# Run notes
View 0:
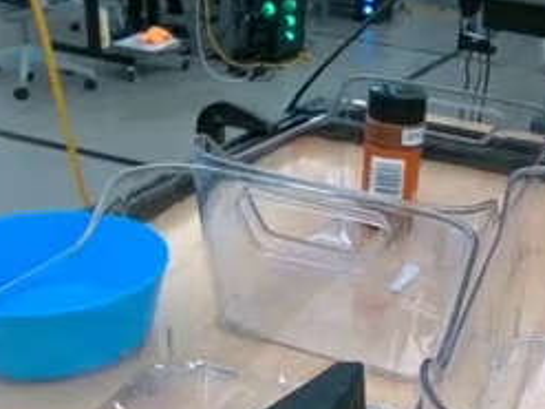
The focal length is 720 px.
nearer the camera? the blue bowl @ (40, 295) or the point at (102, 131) The blue bowl @ (40, 295), it seems.
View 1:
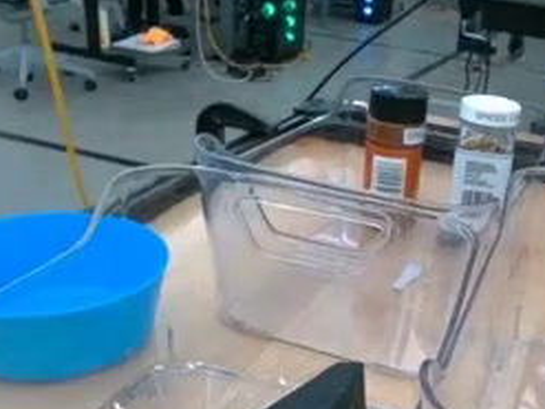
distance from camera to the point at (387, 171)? Roughly 53.2 centimetres.
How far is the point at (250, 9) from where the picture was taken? I'd say 395.8 centimetres.
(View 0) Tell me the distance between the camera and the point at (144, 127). 306.3 centimetres.
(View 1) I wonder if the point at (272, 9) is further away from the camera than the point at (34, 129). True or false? True.
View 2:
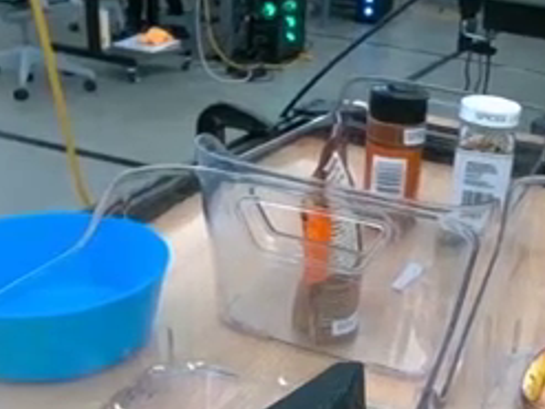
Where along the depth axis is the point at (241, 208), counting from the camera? It's about 41.1 centimetres away.
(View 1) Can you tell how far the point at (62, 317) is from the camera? Maybe 36.3 centimetres.
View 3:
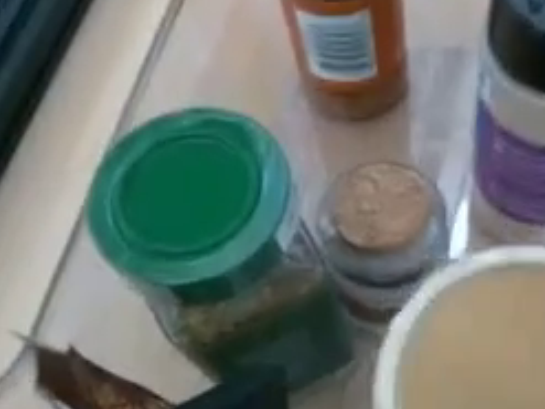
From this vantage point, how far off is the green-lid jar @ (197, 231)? Looks like 14.9 centimetres.
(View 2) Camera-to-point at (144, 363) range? Looks like 39.8 centimetres.
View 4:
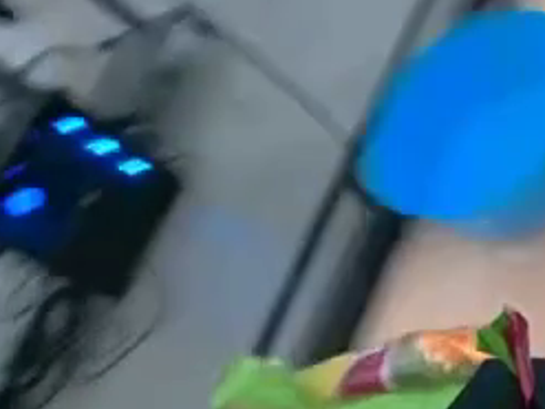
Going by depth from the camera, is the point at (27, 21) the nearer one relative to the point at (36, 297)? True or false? False.
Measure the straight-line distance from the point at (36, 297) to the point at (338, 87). Around 101.5 centimetres, point to point.
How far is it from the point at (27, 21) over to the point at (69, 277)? The distance is about 105.9 centimetres.
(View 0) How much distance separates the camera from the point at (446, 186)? 67.1 centimetres from the camera.
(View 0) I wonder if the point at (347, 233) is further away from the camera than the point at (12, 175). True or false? False.
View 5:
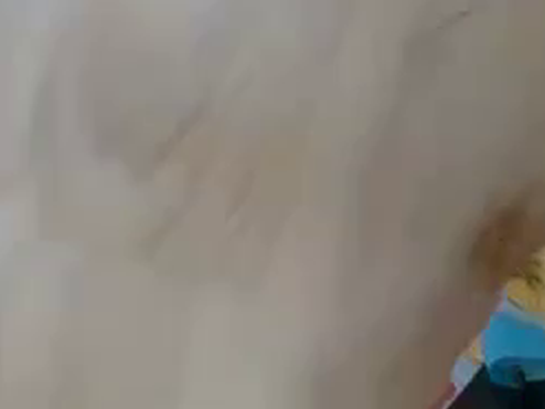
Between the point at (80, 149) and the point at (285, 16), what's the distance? They're about 4.1 centimetres apart.
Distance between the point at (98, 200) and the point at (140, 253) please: Best guess: 1.1 centimetres.
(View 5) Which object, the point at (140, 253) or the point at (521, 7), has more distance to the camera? It would be the point at (140, 253).
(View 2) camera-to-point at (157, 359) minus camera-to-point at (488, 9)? Roughly -65.3 centimetres.
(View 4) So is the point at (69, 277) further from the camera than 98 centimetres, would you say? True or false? True.
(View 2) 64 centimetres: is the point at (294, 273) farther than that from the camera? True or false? False.
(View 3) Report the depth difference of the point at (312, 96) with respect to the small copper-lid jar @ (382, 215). By about 8.9 centimetres.
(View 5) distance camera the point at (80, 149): 13.0 centimetres, roughly.
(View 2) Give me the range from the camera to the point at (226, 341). Estimated at 41.9 centimetres.
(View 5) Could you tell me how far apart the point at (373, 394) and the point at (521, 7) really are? roughly 7.8 centimetres
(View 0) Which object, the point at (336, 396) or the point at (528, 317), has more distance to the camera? The point at (528, 317) is deeper.
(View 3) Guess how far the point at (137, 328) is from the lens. The camera is 26.6 centimetres from the point at (137, 328).
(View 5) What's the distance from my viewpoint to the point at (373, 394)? 14.0 centimetres.
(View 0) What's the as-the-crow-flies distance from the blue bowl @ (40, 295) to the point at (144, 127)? Straight line: 267.5 centimetres.
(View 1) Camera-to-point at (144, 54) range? Around 376.6 centimetres.
